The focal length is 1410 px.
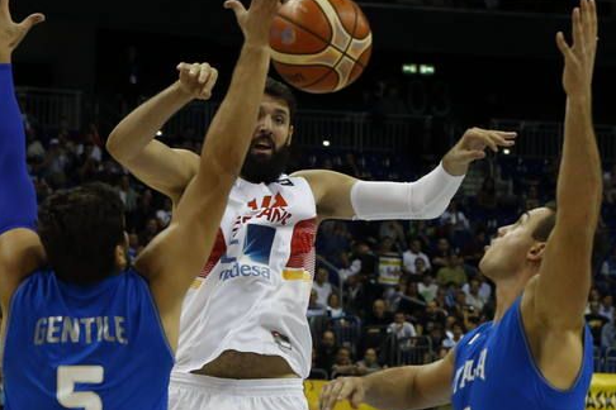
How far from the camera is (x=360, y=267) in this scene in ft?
76.8

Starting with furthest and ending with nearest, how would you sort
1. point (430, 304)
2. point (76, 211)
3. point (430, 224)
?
point (430, 224) > point (430, 304) > point (76, 211)

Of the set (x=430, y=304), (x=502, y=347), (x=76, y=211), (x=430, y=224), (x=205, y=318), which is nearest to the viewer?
(x=76, y=211)

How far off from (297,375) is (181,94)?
1.81 m

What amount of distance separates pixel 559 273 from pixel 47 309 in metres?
1.59

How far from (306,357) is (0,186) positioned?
2.22 meters

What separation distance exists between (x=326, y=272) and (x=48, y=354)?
18.6 metres

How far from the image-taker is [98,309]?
4.12 m

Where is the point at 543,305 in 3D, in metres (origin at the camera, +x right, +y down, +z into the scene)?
(0.76, 0.33, 4.60)

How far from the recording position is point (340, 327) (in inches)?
814

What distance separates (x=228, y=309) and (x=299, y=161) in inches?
871

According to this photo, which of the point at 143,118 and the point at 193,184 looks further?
the point at 143,118

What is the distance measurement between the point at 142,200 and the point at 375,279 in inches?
164

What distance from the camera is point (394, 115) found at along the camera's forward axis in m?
31.0

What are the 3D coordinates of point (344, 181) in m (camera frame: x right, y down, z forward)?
(0.17, -0.11, 6.66)

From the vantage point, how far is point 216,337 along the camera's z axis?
19.9 feet

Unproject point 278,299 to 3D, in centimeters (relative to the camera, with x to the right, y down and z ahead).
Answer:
(-13, 41, 614)

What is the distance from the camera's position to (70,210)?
4070mm

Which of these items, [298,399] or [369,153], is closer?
[298,399]

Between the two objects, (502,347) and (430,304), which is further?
(430,304)

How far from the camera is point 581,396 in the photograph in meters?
4.71

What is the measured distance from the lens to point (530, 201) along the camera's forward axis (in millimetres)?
27992

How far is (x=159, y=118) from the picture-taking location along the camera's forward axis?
17.1 ft
